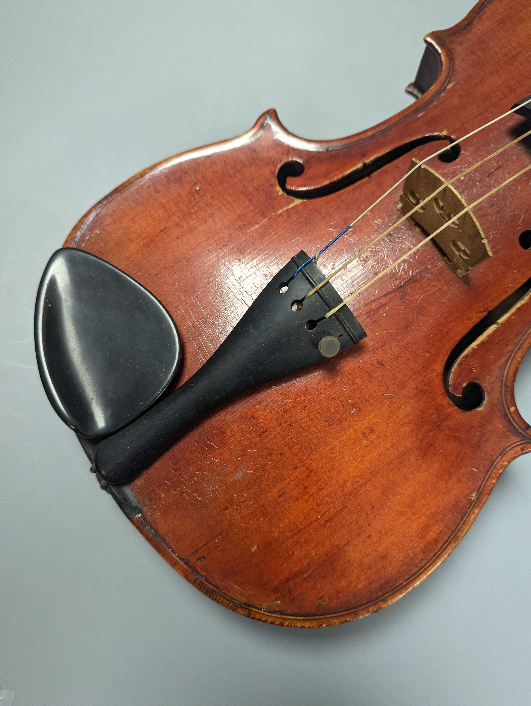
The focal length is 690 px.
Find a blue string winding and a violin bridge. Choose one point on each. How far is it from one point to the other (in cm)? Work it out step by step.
Blue string winding: pixel (322, 250), depth ≈ 31.5 cm
Violin bridge: pixel (439, 211), depth ≈ 30.8 cm
Gap in the image plane ≈ 5.4 cm
Depth gap = 31.5 - 30.8 = 0.7 cm
Straight-line distance = sqrt(gap in the image plane^2 + depth gap^2) = sqrt(5.4^2 + 0.7^2) = 5.4 cm
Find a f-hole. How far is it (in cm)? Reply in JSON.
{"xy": [361, 171], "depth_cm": 33.2}
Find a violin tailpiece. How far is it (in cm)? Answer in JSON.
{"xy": [238, 365], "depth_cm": 29.4}
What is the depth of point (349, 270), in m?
0.32
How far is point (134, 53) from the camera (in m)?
0.43
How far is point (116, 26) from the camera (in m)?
0.43
